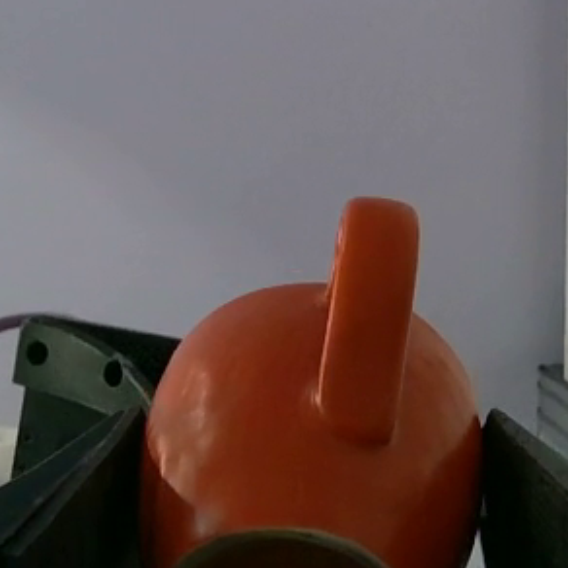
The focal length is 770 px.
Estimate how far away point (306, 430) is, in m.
0.110
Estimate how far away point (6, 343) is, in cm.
76.8
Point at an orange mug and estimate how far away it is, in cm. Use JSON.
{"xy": [310, 506], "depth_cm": 10.2}
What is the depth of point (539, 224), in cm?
79.6
